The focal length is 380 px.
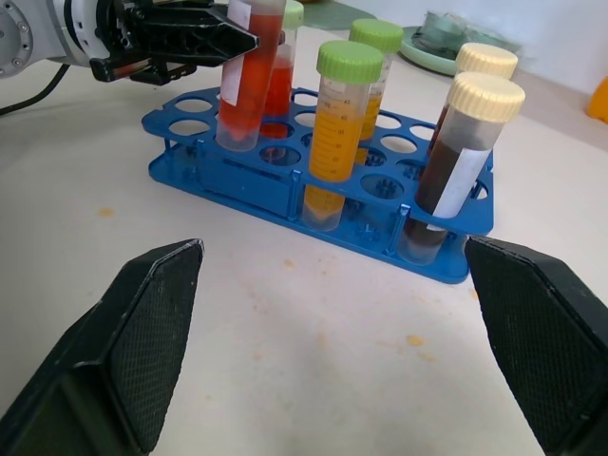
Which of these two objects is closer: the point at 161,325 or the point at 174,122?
the point at 161,325

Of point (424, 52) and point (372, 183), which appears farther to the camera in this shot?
point (424, 52)

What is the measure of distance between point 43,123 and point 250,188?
8.42 inches

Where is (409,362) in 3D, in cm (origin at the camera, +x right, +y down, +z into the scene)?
(5.8, 7.2, 19.7)

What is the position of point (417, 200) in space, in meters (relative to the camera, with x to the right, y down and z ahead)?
(0.071, -0.015, 0.227)

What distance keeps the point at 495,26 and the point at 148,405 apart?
0.746 m

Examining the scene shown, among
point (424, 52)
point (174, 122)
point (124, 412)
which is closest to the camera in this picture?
point (124, 412)

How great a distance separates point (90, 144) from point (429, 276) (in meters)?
0.287

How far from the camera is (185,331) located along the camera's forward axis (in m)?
0.088

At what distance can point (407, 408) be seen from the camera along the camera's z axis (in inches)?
7.03

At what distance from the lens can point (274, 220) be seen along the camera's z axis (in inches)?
10.55

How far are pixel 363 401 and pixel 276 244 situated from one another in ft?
0.373

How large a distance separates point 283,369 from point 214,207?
0.134 meters

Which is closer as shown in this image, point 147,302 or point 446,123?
point 147,302

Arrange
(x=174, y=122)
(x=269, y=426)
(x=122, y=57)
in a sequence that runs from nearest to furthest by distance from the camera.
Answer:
(x=269, y=426) < (x=122, y=57) < (x=174, y=122)

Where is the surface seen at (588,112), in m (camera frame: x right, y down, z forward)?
(0.386, -0.150, 0.502)

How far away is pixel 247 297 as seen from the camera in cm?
21.9

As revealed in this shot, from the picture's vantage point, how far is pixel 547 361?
68 millimetres

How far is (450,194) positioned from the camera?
211mm

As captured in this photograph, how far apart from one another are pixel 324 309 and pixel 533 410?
151 millimetres

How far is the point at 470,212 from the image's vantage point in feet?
0.750

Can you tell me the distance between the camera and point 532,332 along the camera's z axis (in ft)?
0.236

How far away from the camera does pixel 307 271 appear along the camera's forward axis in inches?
9.46
